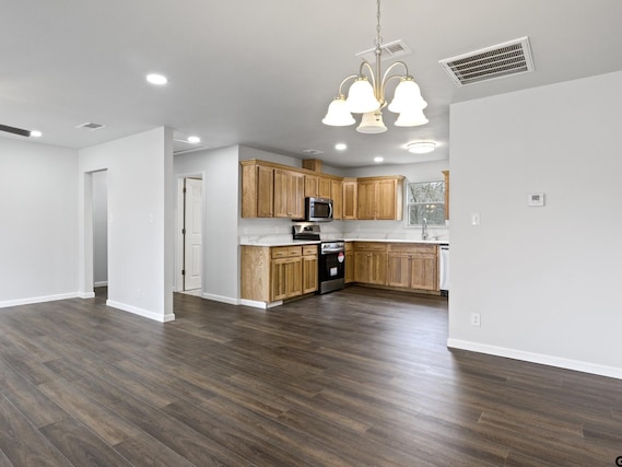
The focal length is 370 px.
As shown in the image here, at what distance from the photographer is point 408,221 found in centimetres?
763

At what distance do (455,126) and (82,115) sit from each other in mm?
4131

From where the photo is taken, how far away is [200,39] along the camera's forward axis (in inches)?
99.0

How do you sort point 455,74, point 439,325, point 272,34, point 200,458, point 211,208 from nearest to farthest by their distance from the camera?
point 200,458, point 272,34, point 455,74, point 439,325, point 211,208

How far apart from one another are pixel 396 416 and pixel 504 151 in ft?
8.20

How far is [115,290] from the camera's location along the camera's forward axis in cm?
566

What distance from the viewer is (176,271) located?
6894 mm

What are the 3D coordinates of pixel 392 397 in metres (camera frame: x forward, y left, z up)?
(2.61, -0.59, -1.17)

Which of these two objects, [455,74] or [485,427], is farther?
[455,74]

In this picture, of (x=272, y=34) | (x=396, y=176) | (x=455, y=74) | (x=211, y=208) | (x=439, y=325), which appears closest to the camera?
(x=272, y=34)

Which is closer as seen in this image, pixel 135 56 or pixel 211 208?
pixel 135 56

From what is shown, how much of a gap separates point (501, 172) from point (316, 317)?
9.38 ft

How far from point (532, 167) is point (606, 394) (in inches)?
73.3

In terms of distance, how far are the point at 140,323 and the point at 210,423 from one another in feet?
9.33

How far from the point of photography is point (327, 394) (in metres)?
2.68

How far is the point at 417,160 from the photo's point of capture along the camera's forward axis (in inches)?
279

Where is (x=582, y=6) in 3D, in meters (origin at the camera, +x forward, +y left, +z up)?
(2.04, -1.55, 1.29)

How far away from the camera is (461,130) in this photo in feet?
11.7

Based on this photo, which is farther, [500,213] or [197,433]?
[500,213]

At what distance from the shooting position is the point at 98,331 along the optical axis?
4.32 metres

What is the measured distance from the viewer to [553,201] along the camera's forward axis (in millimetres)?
3101

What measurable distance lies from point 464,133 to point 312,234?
3896 millimetres

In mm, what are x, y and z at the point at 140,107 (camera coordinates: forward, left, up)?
(3995, 1818, 1346)
